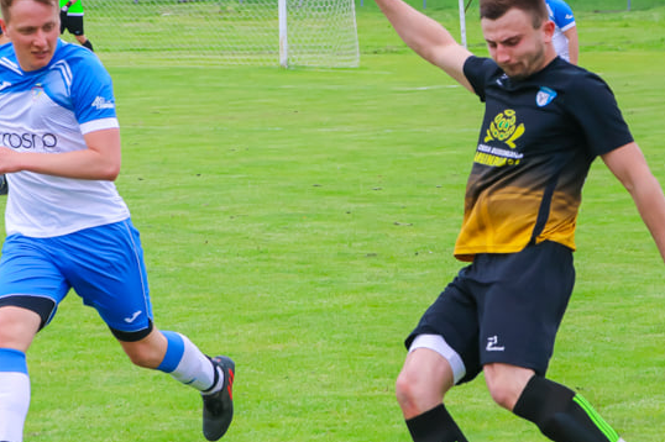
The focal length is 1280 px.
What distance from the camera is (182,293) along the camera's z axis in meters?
9.03

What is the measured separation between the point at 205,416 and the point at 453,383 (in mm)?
1676

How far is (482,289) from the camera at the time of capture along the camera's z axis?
4.59 m

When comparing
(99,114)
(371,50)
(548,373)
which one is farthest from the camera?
(371,50)

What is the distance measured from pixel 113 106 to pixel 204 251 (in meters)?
5.04

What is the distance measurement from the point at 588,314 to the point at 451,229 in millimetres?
3034

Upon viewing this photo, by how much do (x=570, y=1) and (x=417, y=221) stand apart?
4340cm

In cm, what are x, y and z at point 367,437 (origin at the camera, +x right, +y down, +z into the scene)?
(16, 101, 593)

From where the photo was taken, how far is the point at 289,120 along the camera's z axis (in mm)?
19963

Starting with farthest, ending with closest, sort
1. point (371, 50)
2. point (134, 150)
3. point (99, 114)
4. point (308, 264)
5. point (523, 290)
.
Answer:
point (371, 50), point (134, 150), point (308, 264), point (99, 114), point (523, 290)

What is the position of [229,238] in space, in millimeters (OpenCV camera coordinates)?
(-883, 153, 10922)

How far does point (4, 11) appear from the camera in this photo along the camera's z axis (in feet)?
17.0

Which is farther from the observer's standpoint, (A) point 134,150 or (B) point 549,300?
(A) point 134,150

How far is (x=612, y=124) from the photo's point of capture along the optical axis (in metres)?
4.45

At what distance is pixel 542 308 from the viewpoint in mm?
4469

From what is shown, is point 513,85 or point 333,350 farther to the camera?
point 333,350

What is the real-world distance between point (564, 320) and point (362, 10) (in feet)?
142

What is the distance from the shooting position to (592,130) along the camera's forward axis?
4.44 meters

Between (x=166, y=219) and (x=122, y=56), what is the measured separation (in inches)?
941

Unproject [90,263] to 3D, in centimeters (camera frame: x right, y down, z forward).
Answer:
(-103, 18, 541)

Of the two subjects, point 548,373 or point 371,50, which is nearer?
point 548,373

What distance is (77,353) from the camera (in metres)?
7.57

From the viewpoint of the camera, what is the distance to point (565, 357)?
725cm
